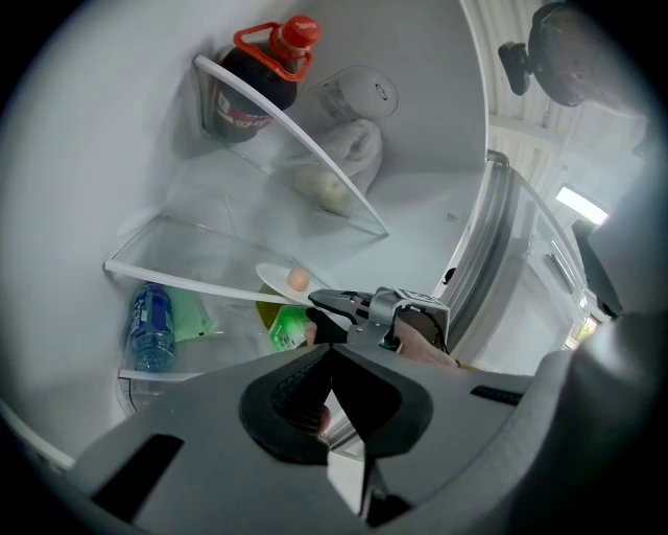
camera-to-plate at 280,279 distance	268 mm
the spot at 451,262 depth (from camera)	256 mm
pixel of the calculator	no calculator in this image
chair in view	0
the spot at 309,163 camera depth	330 mm
